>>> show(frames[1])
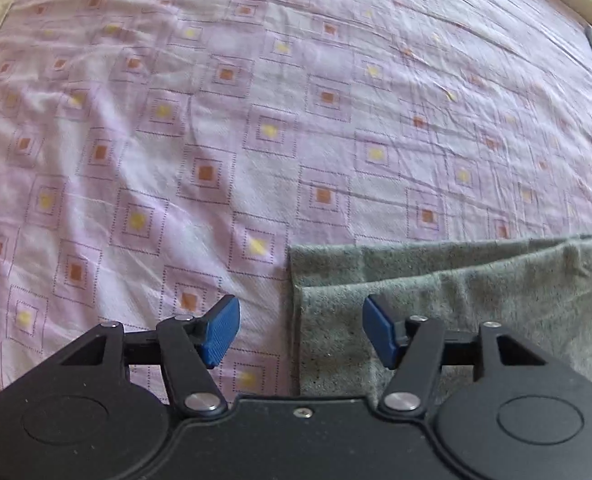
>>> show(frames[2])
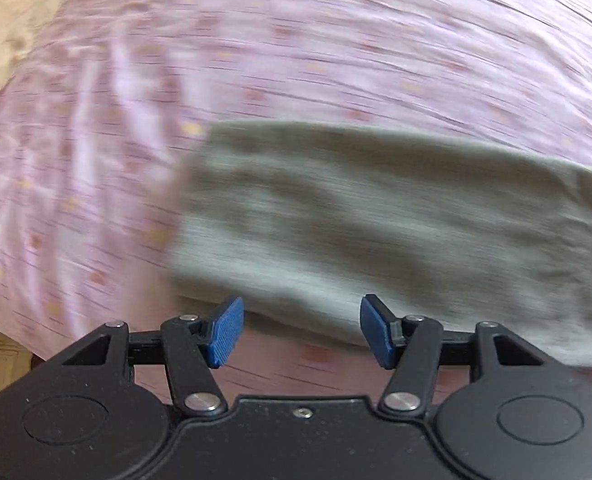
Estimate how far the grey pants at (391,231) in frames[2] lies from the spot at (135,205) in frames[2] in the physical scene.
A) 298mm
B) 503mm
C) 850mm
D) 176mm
D) 176mm
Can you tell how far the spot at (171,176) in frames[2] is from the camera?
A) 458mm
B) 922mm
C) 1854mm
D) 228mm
D) 228mm
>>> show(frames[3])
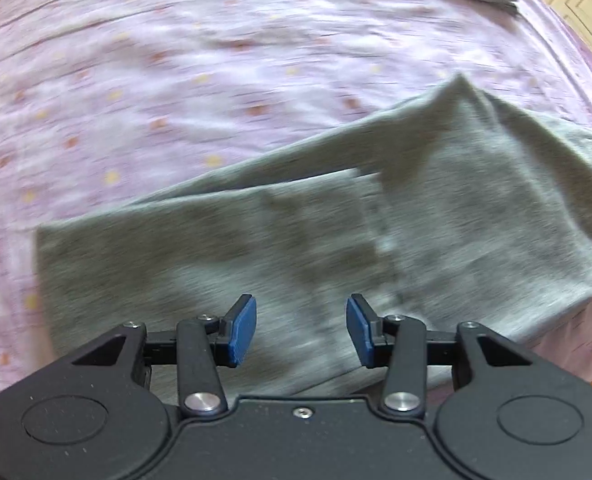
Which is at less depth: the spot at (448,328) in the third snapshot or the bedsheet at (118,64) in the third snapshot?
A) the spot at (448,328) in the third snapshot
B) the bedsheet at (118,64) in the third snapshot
A) the spot at (448,328) in the third snapshot
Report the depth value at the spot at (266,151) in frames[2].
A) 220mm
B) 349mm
A) 220mm
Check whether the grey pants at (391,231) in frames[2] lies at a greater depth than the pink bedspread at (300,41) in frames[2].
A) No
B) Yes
A) No
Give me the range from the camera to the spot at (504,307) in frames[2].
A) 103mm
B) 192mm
B) 192mm
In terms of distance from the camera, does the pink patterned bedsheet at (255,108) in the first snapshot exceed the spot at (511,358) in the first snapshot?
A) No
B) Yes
B) Yes
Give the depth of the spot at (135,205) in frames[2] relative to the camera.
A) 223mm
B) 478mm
A) 223mm
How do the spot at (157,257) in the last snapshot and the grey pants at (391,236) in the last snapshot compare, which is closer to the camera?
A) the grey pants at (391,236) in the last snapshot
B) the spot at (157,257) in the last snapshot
B) the spot at (157,257) in the last snapshot
